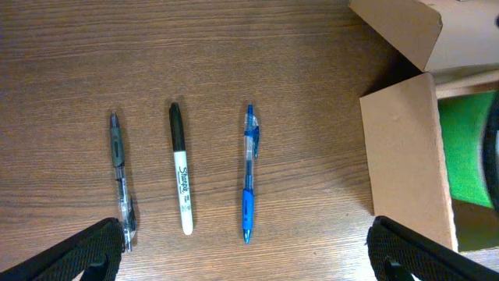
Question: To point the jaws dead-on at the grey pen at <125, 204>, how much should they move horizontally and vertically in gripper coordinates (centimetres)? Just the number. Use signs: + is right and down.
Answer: (-12.7, 10.0)

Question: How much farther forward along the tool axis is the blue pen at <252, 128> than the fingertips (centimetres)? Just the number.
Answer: 17.3

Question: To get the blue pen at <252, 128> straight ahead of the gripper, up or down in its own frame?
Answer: down

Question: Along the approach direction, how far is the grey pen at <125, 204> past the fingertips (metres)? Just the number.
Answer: 0.134

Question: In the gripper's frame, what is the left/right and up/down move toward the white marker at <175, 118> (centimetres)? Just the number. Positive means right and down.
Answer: (-7.6, 2.1)

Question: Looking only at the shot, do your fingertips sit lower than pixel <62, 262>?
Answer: nope

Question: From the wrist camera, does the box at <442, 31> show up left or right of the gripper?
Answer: right

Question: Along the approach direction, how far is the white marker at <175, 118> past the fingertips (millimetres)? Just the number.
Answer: 173

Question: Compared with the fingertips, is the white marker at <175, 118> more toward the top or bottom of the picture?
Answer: top

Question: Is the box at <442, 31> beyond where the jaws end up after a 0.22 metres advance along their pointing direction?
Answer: nope

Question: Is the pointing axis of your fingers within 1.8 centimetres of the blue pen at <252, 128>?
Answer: nope

